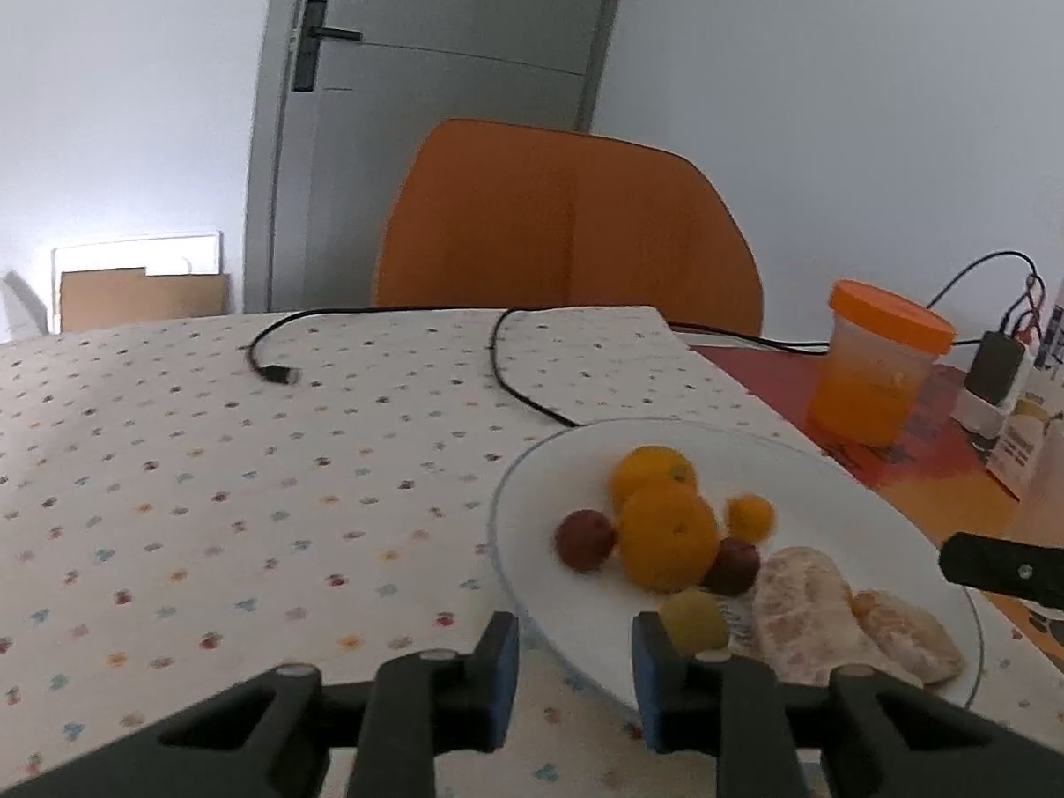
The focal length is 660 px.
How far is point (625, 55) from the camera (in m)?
1.42
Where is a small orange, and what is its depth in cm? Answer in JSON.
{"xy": [666, 525], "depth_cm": 25.1}
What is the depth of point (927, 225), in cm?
82.7
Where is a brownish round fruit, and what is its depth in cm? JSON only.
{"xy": [587, 534], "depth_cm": 26.1}
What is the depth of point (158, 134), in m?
1.14
